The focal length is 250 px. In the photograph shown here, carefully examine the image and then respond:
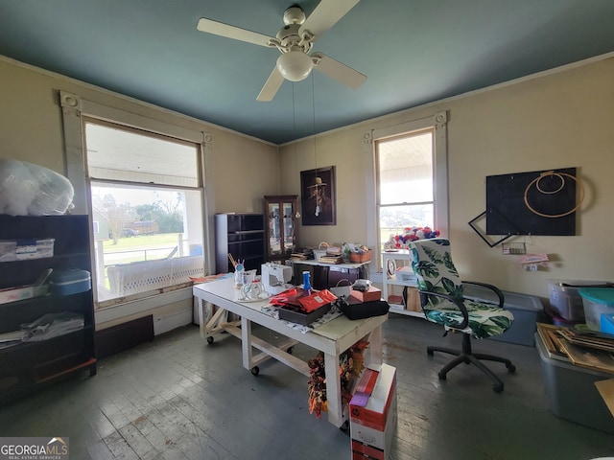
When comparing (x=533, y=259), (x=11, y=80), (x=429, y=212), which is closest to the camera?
(x=11, y=80)

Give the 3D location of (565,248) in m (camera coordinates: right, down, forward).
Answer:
(2.67, 0.19, 2.55)

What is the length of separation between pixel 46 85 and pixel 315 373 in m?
3.46

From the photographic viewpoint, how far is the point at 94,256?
261 cm

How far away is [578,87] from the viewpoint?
241 cm

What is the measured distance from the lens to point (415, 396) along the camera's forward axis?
1.89 metres

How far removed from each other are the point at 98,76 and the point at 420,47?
2982mm

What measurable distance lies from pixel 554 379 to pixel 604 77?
2.75 m

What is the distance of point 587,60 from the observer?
2.34 m

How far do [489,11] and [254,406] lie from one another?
10.8 feet

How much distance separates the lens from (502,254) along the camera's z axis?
286cm

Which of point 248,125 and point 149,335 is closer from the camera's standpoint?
point 149,335

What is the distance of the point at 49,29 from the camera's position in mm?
1783

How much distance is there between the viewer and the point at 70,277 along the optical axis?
2174 millimetres

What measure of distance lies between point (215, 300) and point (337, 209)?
2.47 metres

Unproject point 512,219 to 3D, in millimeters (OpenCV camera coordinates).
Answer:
(2310, -113, 2773)

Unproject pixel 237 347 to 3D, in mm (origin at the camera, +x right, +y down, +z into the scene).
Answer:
(-766, 1294, 2721)

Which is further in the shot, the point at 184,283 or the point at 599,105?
the point at 184,283

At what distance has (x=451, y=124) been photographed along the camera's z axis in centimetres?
306

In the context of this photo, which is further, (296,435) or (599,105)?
(599,105)

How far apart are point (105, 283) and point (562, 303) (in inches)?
186

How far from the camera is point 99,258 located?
2682mm

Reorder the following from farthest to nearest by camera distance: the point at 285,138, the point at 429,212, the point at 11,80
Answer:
the point at 285,138
the point at 429,212
the point at 11,80
